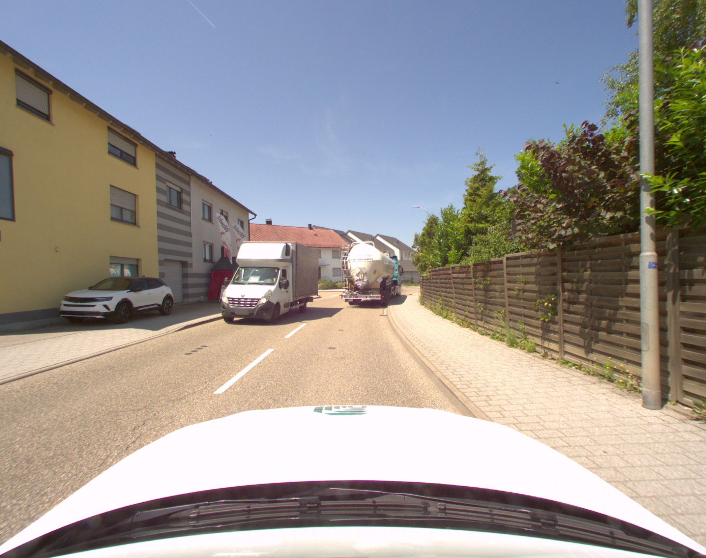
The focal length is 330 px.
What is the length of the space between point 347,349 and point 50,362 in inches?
226

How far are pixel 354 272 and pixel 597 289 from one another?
14584 millimetres

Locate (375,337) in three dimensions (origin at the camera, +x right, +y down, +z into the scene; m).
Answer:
(0.60, 1.61, 9.22)

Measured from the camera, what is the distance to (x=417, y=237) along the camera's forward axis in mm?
20624

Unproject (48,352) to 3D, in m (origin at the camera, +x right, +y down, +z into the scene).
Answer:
(-6.36, 1.51, 6.46)

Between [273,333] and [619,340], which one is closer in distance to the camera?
[619,340]

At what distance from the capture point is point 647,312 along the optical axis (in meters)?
3.56

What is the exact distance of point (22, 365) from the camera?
17.9 ft

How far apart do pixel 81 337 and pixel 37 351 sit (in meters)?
1.60

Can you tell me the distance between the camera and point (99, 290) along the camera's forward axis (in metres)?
10.5

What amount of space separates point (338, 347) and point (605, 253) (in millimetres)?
5228

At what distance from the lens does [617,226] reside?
434 cm

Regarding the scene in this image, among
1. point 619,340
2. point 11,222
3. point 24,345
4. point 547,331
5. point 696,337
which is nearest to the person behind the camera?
point 696,337

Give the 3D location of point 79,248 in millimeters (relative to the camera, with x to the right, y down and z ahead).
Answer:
(-9802, -1086, 11173)

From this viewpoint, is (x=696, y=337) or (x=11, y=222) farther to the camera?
(x=11, y=222)

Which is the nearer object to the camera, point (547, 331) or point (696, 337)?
point (696, 337)

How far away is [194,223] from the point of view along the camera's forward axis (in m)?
19.9

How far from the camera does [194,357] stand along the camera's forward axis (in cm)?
644

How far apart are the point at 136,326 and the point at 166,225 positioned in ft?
28.1

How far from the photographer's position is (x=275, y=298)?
1181 centimetres

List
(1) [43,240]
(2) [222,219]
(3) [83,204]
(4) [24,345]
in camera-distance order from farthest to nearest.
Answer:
(2) [222,219] > (3) [83,204] > (1) [43,240] > (4) [24,345]

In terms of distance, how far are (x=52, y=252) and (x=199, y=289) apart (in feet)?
33.7

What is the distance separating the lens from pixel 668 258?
358cm
